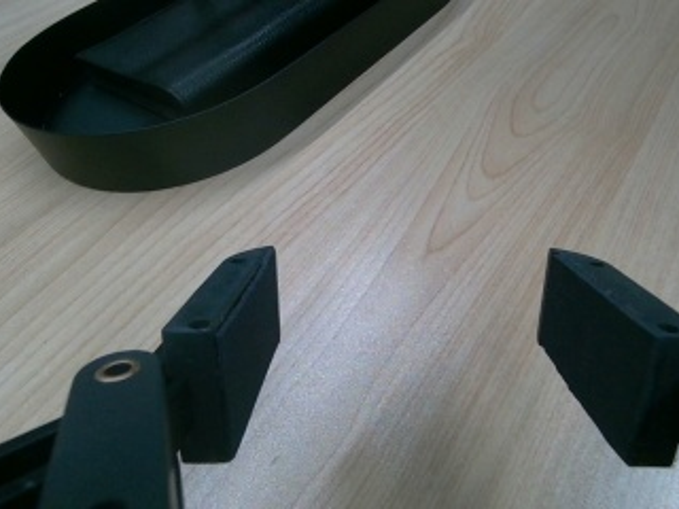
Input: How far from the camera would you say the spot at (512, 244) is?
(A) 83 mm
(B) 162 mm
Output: (B) 162 mm
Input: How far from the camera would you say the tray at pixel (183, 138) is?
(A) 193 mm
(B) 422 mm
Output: (A) 193 mm
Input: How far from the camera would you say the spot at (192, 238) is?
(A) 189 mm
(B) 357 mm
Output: (A) 189 mm
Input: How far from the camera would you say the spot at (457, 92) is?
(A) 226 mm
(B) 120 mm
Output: (A) 226 mm
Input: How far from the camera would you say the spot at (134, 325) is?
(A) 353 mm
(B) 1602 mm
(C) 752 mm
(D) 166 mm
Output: (D) 166 mm
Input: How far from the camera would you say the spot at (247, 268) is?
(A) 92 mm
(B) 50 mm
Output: (A) 92 mm
